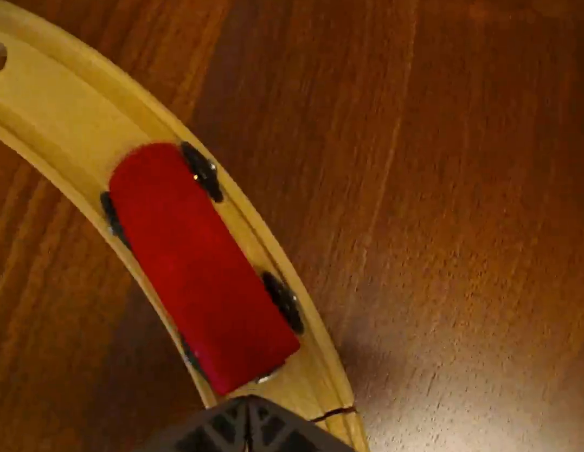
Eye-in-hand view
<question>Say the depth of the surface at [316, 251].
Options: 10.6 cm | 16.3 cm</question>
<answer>16.3 cm</answer>
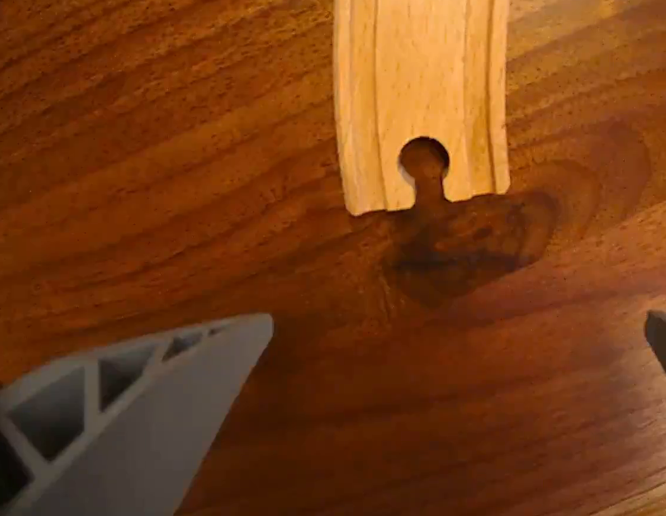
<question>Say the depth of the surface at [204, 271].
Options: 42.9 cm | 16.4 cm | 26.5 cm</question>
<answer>16.4 cm</answer>
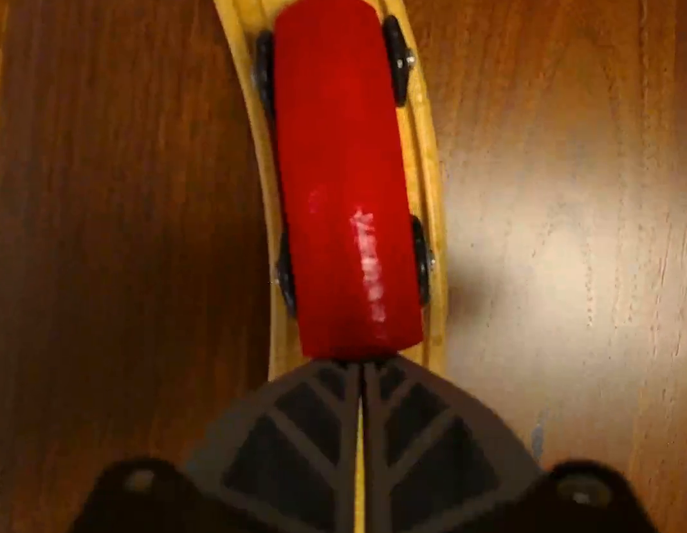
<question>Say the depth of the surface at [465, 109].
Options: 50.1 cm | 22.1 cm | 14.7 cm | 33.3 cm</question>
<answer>14.7 cm</answer>
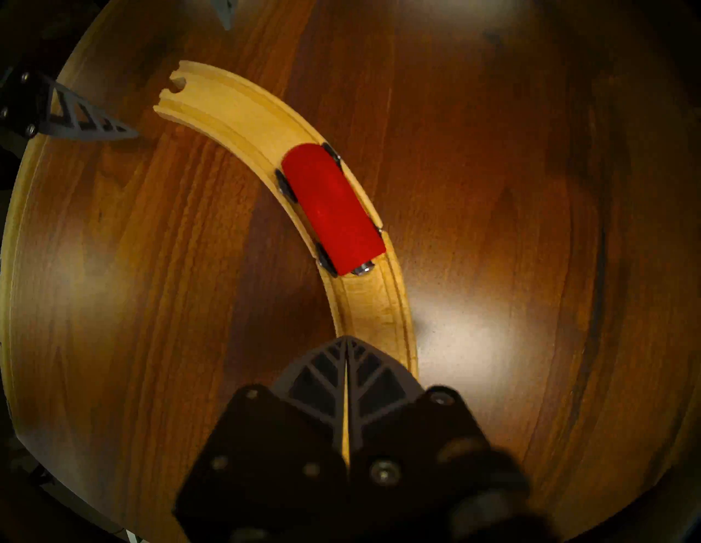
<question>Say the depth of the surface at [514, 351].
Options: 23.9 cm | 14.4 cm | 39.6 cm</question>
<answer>14.4 cm</answer>
